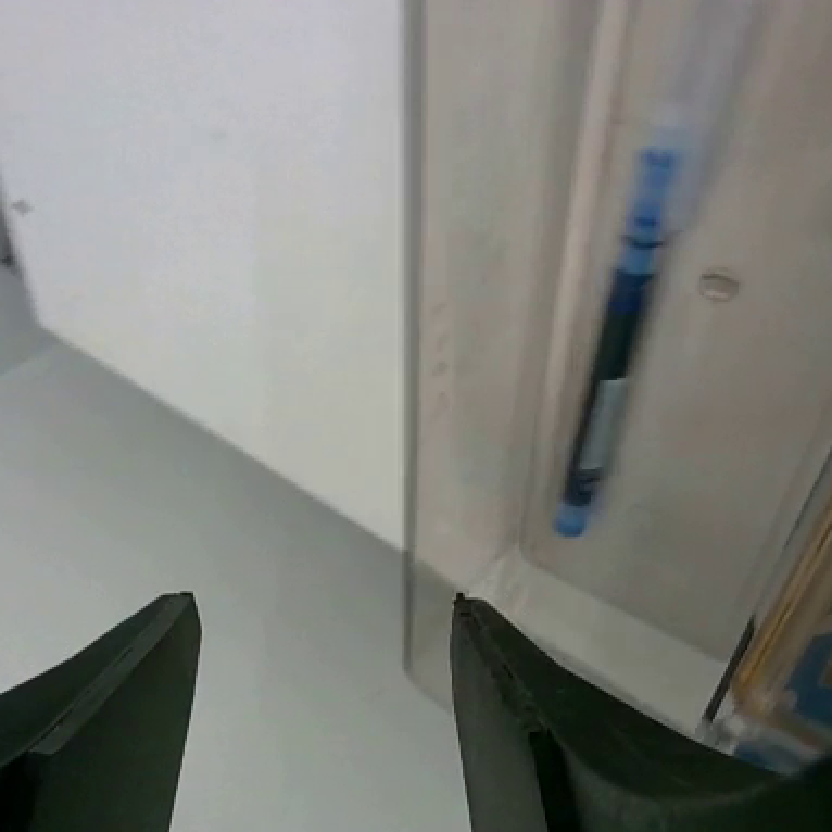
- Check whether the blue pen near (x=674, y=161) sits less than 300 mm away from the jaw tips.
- Yes
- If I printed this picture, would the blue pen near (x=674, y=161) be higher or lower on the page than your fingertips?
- Higher
